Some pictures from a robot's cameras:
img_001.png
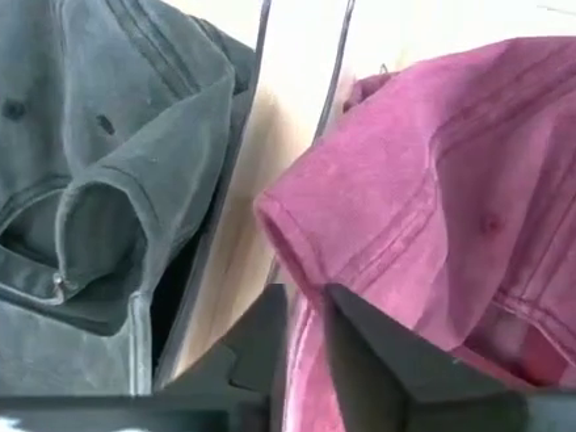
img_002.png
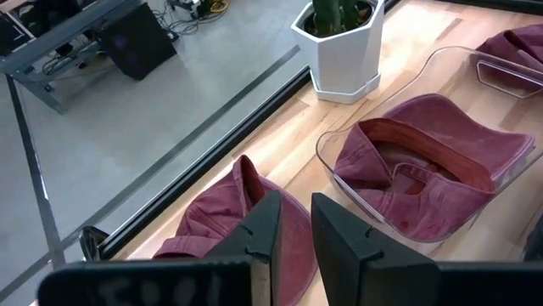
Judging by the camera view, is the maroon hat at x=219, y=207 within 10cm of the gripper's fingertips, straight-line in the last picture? no
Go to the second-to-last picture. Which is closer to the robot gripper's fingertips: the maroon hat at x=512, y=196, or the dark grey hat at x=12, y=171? the maroon hat
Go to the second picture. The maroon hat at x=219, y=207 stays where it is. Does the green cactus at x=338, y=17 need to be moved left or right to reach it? left
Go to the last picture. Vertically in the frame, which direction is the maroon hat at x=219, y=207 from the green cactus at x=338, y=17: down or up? down
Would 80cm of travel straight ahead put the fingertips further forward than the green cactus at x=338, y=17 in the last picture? yes
